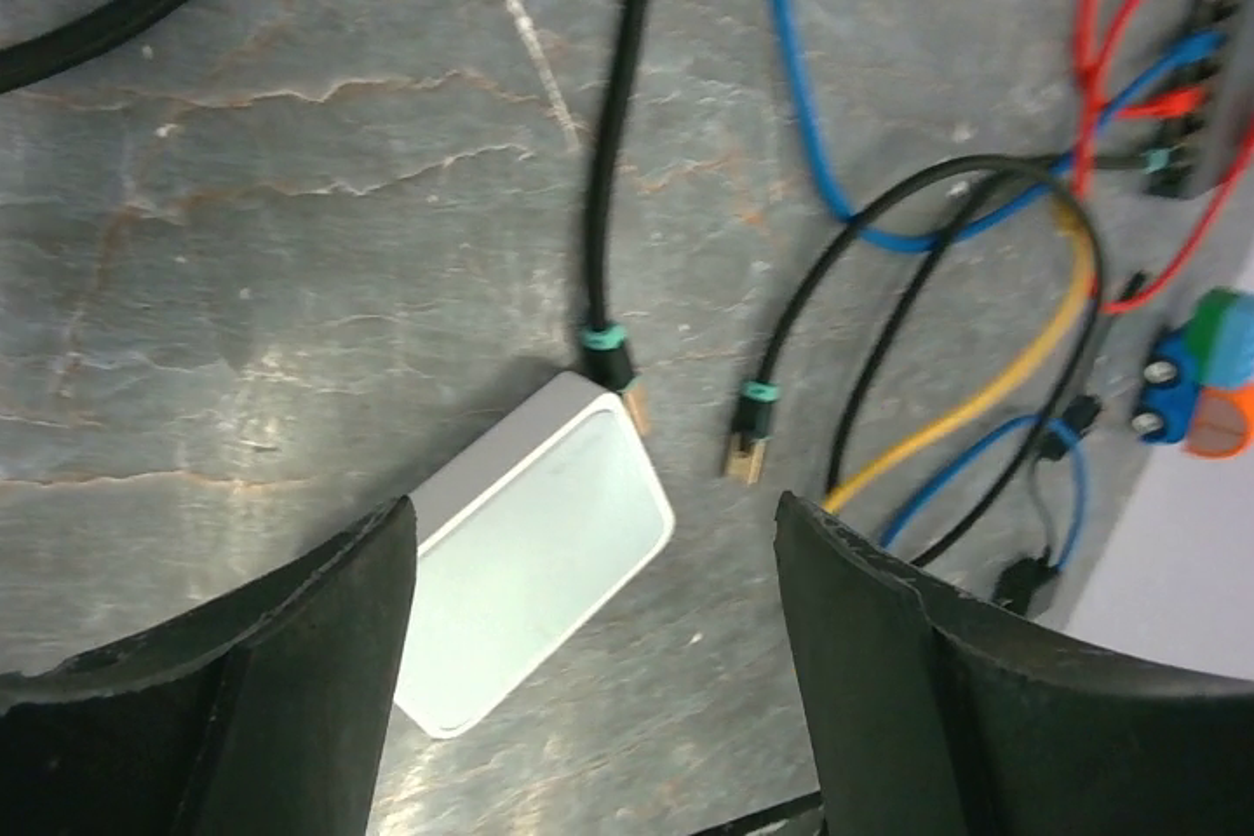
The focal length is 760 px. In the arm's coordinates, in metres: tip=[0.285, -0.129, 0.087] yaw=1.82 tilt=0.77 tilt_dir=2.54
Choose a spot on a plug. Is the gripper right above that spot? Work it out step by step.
Plug: at (756, 396)
Going straight down, the gripper lands at: (425, 392)
Gap right in the image ≈ 0.128 m
Gap up in the image ≈ -0.028 m
Image right, in the arm's axes = (cos(yaw), sin(yaw)) = (cos(1.82), sin(1.82)) = (-0.247, 0.969)
Image up, in the arm's axes = (-sin(yaw), cos(yaw)) = (-0.969, -0.247)
Move = gap right × image right + gap up × image up = 0.128 × (-0.247, 0.969) + (-0.028) × (-0.969, -0.247) = (-0.004, 0.131) m
New position = tip + move = (0.285, -0.129) + (-0.004, 0.131) = (0.281, 0.002) m
Length of the move = √((-0.004)² + 0.131²) = 0.131 m
Lined up (within 0.02 m)? 0.131 ≥ 0.02, so no
